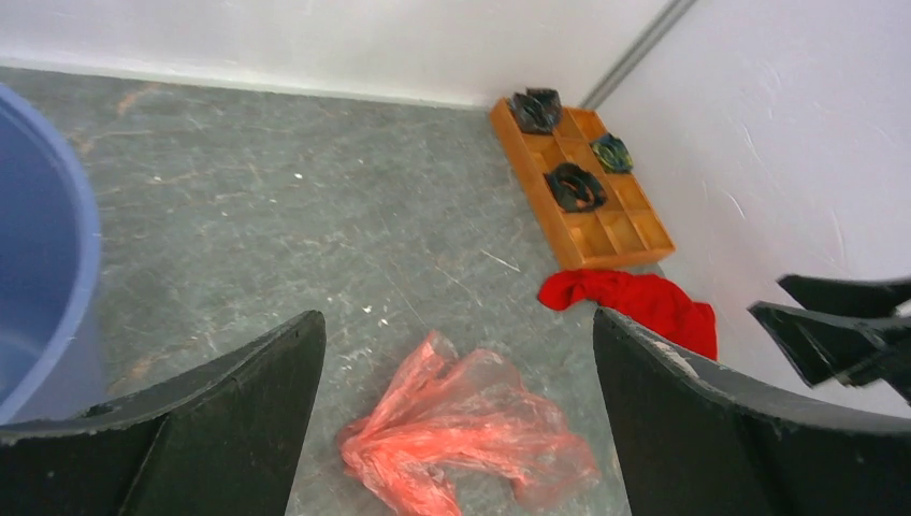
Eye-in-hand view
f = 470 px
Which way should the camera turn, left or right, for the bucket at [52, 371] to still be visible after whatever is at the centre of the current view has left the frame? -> left
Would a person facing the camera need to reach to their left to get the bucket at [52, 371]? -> no
